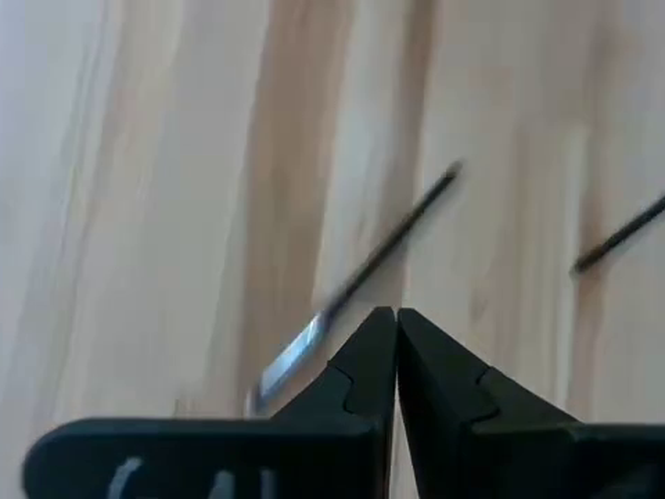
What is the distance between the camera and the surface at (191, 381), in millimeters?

About 214mm.

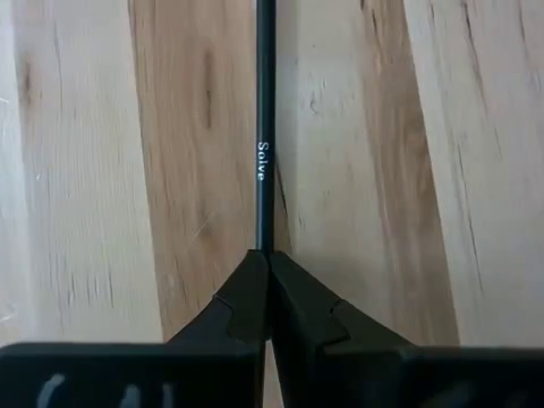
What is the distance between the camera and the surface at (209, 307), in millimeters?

About 69mm.

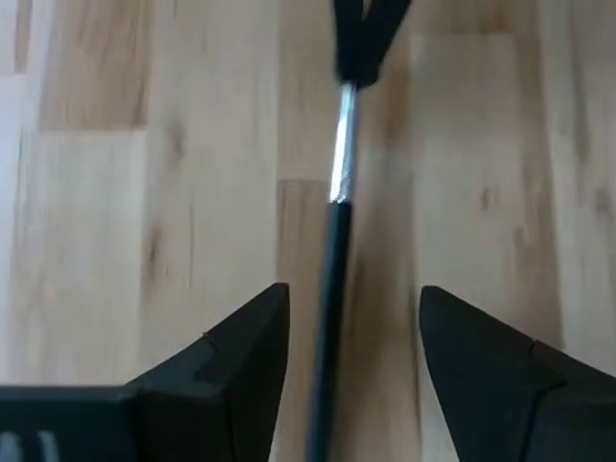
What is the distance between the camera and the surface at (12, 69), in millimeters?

About 147mm.

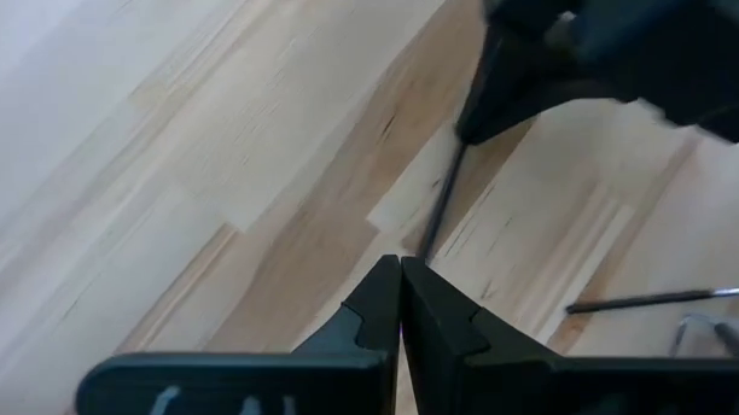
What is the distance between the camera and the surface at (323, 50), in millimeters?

About 212mm.

